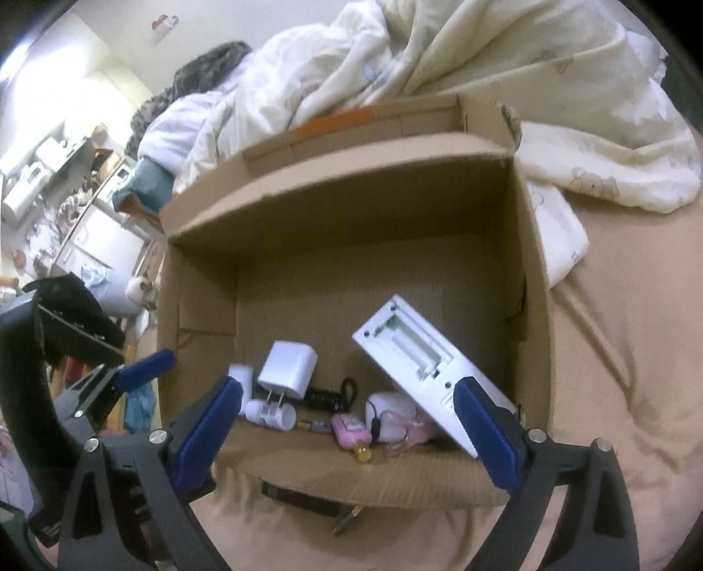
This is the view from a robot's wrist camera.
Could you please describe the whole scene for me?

An open cardboard box sits on a beige fabric surface, with rumpled cream bedding behind it and a cluttered room visible to the left. Inside the box are a long white plastic item, a white plug adapter, a small pink bottle and a few other small things. Dark gripper fingers with blue pads are in the foreground.

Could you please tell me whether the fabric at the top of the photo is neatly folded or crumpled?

Crumpled and bunched up.

Which is nearer to the camera, would you say: the point at (177, 126) or the point at (377, 356)?

the point at (377, 356)

Of the point @ (558, 233) and the open cardboard box @ (535, 245), which one is farther from the camera?

the point @ (558, 233)

I'm trying to figure out how much farther back the point at (242, 90) is than the pink perfume bottle @ (351, 432). Any idea?

0.114 m

I need to know if the leaning white remote-like case @ (422, 360) is closer than 0.09 m to the camera. Yes or no?

no

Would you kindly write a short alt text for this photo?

A gripper with blue pads reaches toward a cardboard box holding a few small items, set on a beige cloth.

